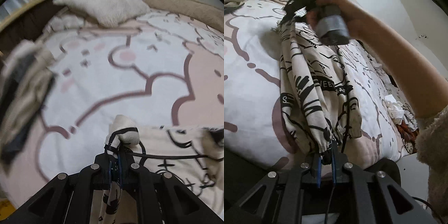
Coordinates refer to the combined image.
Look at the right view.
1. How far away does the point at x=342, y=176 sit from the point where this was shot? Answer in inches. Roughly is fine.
3 inches.
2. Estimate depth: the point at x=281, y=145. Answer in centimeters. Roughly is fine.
10 centimeters.
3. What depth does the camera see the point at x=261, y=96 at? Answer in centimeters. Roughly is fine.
9 centimeters.
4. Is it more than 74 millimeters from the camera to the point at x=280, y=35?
Yes.
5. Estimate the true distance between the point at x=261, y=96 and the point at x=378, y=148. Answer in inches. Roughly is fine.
12 inches.
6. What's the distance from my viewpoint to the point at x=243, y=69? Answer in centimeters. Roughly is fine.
8 centimeters.
